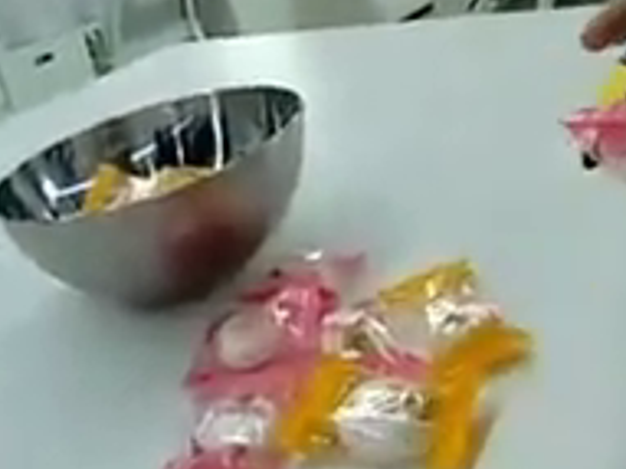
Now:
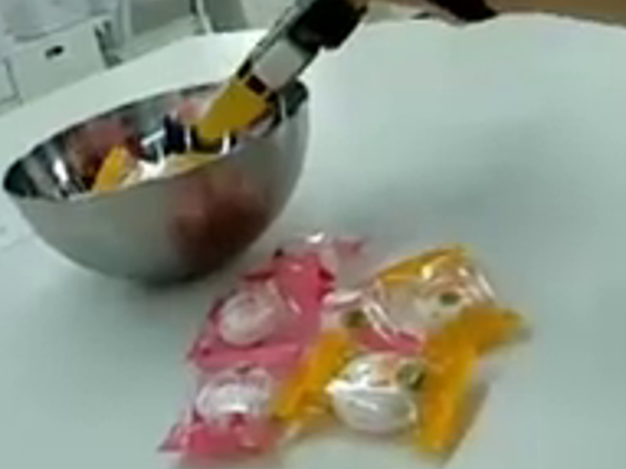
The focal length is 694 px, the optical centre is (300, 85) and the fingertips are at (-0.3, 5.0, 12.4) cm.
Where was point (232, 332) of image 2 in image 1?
[231, 356]
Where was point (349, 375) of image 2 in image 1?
[353, 402]
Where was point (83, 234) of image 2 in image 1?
[72, 255]
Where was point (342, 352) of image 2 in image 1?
[346, 377]
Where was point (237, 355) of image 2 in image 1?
[237, 381]
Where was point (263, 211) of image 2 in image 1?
[257, 228]
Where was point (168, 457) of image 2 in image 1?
out of view
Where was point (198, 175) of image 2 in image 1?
[190, 192]
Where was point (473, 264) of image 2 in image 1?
[477, 280]
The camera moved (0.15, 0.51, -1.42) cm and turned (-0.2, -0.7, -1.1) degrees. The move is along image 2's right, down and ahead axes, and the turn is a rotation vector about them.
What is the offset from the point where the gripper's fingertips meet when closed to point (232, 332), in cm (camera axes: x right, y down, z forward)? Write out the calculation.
Same point in image 1: (231, 356)
Lens distortion: too large to triangulate
Depth by eye ≈ 32.1 cm
Right of the camera ≈ -3.3 cm
Down from the camera ≈ 12.0 cm
From the fingertips = (right, down, depth) − fingertips = (-3.3, 12.0, 32.1) − (-0.3, 5.0, 12.4) = (-3.0, 7.0, 19.7) cm
Between the fingers? no
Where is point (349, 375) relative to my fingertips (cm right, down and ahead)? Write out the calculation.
Same point in image 1: (353, 402)
Lens distortion: too large to triangulate
Depth by eye ≈ 26.2 cm
Right of the camera ≈ 2.0 cm
Down from the camera ≈ 11.7 cm
From the fingertips = (right, down, depth) − fingertips = (2.0, 11.7, 26.2) − (-0.3, 5.0, 12.4) = (2.3, 6.7, 13.8) cm
Between the fingers? no
